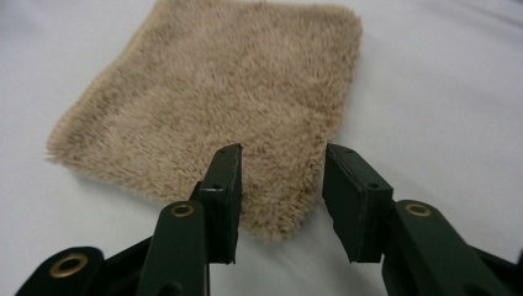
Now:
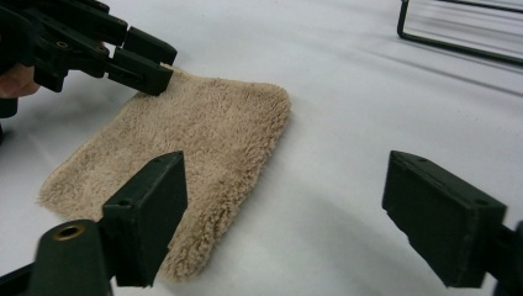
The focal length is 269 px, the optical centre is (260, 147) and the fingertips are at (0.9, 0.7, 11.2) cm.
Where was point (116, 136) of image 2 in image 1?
[139, 71]
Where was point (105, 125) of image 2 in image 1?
[118, 58]
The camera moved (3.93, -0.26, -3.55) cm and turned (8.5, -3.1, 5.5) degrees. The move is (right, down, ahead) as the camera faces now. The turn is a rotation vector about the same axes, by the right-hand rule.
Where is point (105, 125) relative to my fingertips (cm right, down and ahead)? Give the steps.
Same point in image 1: (118, 58)
Lens distortion: small
With the camera's turn undone = (118, 58) rotated by (-8.5, 3.1, -5.5) degrees = (135, 115)
Disparity in x = 135 - 105 = 30 px
Pixels from centre = 135 - 260 = -125 px
Depth = (focal length * move right - pixels from centre * move ahead) / disparity = (269 * 3.93 - (-125) * (-3.55)) / 30 = (1057.17 - 443.75) / 30 = 613.42 / 30 = 20.4 cm
Right of the camera ≈ -11.9 cm
Down from the camera ≈ -1.7 cm
From the fingertips = (right, down, depth) - fingertips = (-11.9, -1.7, 20.4) - (0.9, 0.7, 11.2) = (-12.8, -2.4, 9.2) cm
Between the fingers? no
